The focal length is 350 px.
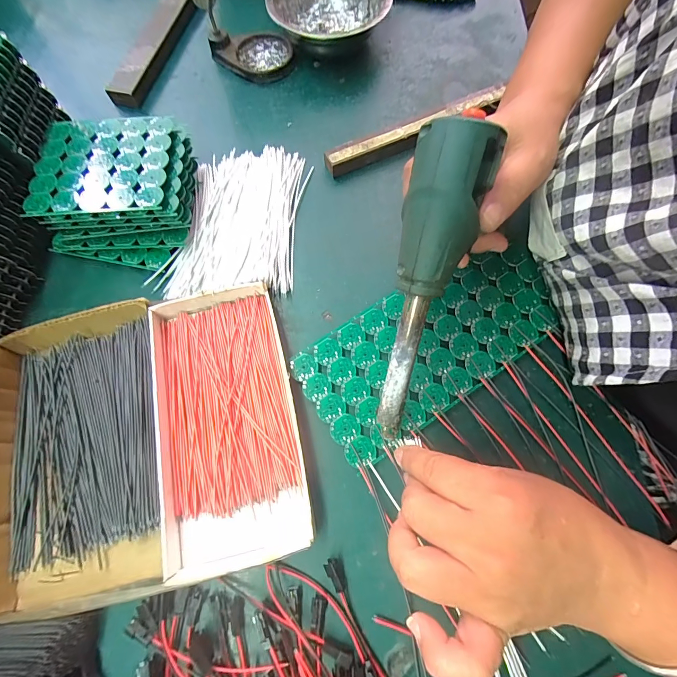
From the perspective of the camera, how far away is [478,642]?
0.153 metres

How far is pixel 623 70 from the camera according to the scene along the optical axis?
18.3 centimetres

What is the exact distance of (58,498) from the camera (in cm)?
23.4

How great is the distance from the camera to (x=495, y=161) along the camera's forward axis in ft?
0.580

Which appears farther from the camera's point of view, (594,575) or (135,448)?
(135,448)

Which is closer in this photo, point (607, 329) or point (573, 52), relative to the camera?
point (607, 329)

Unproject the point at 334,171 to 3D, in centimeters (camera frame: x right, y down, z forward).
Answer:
(-0.4, -15.7, 32.5)

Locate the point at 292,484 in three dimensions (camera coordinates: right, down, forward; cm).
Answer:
(-3.1, 9.7, 22.9)

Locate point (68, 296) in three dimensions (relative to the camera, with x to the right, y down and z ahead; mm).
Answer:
(-231, -36, 296)

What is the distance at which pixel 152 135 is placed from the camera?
0.292 meters

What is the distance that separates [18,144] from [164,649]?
37.7 cm

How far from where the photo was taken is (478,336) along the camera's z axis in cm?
26.9

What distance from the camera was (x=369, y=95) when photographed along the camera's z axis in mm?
358

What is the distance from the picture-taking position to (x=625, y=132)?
18.0 centimetres

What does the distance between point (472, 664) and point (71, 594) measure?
236 millimetres

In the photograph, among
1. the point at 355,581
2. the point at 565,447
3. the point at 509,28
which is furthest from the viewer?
the point at 509,28

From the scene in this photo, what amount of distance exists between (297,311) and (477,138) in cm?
17.5

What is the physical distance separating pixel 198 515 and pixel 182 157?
0.289 metres

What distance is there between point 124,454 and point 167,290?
0.438ft

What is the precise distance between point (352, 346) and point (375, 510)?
0.117 m

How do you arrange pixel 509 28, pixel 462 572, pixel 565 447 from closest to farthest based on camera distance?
pixel 462 572 → pixel 565 447 → pixel 509 28

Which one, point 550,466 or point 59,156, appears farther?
point 59,156

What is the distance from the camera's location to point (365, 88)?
0.363m
